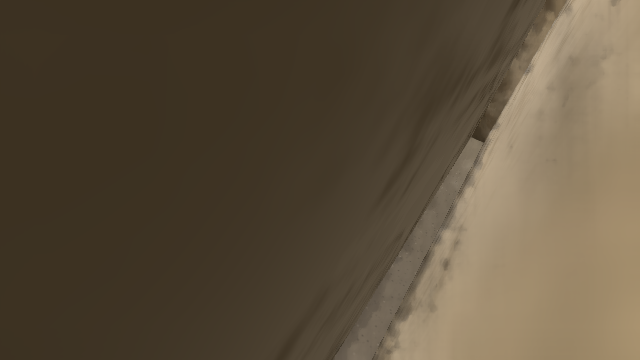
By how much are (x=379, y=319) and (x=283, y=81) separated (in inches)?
82.10

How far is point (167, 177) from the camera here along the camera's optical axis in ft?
0.422

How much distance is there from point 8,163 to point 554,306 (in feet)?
0.773

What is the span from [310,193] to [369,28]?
119mm

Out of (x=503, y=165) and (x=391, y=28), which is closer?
(x=391, y=28)

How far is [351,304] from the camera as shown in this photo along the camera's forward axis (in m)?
1.116

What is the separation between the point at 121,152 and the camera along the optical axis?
0.349ft

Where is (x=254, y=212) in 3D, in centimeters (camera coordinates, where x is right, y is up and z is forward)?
(-3.7, -1.8, 20.4)

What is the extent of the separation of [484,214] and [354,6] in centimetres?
59.2

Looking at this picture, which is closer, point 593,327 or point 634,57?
point 593,327

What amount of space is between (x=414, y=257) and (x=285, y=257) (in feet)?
7.771

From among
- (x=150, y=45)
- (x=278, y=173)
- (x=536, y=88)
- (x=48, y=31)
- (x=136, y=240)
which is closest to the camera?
(x=48, y=31)

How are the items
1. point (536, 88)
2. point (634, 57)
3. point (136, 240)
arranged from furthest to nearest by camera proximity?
point (536, 88), point (634, 57), point (136, 240)

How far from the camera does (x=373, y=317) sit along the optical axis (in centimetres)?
204.7

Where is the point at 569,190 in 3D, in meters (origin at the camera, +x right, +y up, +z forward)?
(0.189, -0.008, 0.276)

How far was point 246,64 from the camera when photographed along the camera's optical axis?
0.445 feet

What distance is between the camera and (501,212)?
513mm

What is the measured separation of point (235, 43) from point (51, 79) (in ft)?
0.194

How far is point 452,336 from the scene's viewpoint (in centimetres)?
38.7

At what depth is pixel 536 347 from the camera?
0.618 feet

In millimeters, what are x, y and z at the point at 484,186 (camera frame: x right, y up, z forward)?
(454, -18, 1008)

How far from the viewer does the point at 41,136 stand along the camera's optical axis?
8.5 cm

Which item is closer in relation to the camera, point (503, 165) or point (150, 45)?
point (150, 45)
